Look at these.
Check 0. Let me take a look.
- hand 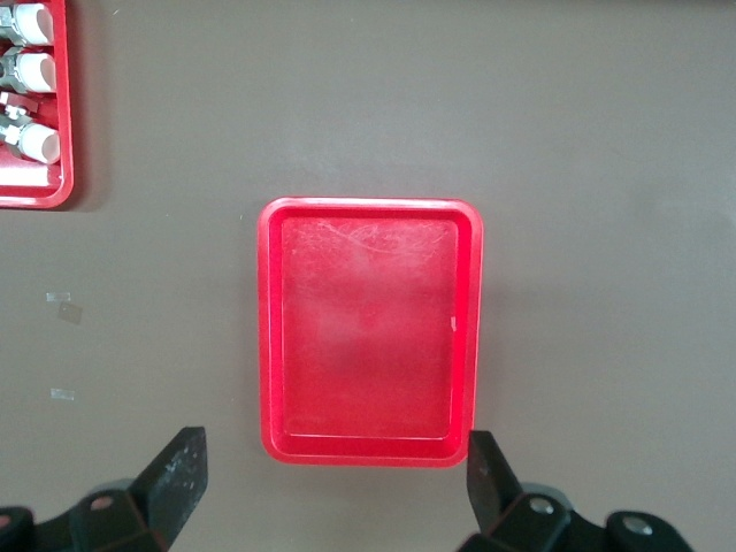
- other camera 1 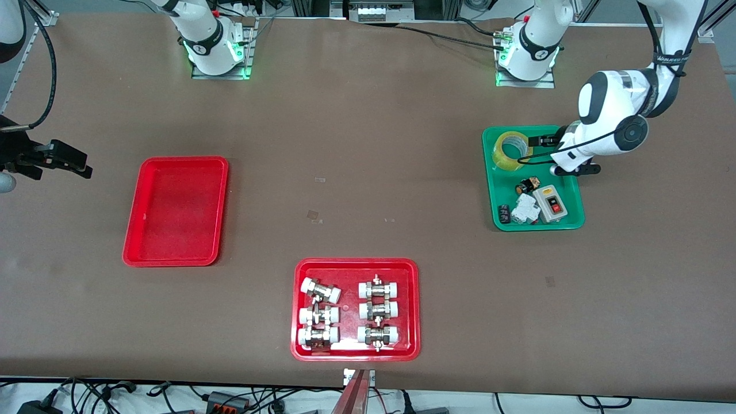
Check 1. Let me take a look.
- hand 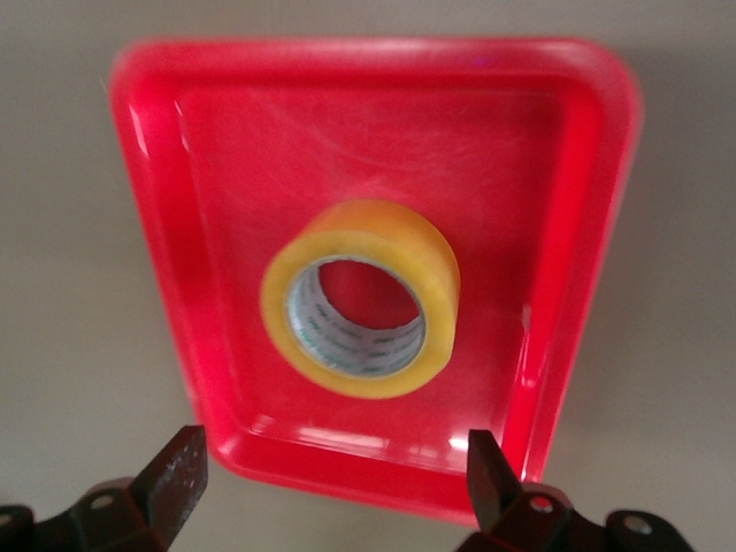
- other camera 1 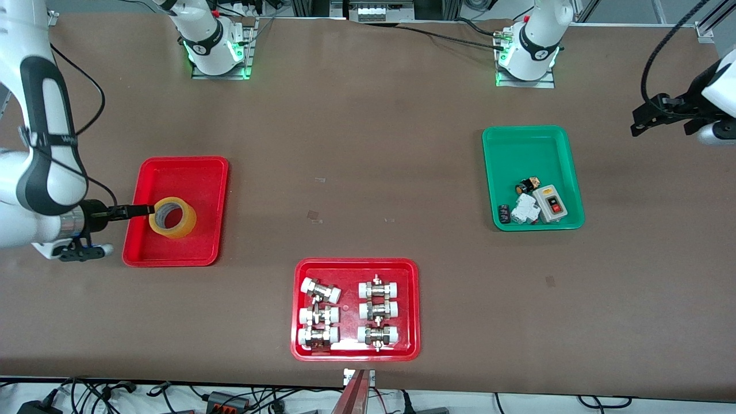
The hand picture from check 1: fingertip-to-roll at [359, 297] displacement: right: 0 inches, up: 1 inch, forward: 6 inches
